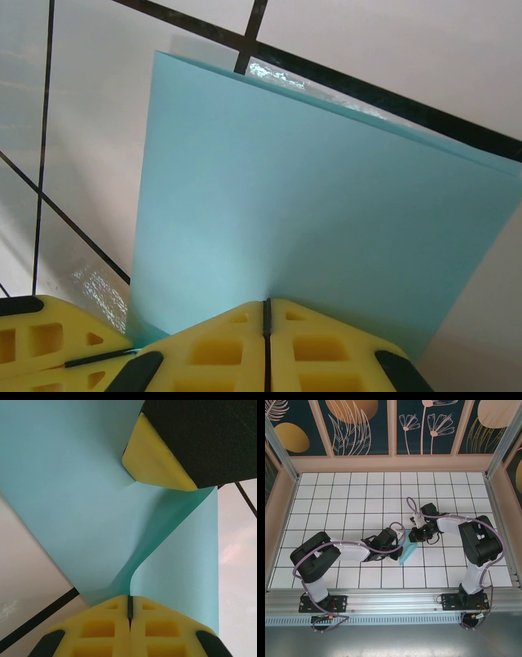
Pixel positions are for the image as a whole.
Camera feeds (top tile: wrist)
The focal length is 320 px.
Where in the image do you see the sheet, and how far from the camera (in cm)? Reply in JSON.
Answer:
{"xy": [310, 204], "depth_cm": 8.3}

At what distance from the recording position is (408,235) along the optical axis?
7.1cm

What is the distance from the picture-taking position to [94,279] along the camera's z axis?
151 millimetres

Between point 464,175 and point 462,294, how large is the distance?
0.082 feet

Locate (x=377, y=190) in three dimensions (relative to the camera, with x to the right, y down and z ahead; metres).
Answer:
(0.027, -0.002, 0.073)

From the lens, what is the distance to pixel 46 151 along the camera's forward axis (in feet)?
0.505

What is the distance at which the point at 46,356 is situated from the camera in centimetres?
10.7

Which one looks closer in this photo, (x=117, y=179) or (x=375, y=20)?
(x=375, y=20)

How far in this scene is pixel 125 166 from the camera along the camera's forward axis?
12.2 centimetres

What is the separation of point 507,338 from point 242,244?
0.217 ft

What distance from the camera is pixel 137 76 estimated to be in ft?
0.359

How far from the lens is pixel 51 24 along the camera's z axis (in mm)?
132

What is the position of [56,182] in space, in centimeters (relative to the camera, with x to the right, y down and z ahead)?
(-9.8, -0.8, 15.3)

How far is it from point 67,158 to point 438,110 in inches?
5.78

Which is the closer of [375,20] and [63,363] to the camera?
[375,20]

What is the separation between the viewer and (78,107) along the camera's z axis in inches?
5.19

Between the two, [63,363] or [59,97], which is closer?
[63,363]

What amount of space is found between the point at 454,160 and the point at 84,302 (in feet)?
0.557
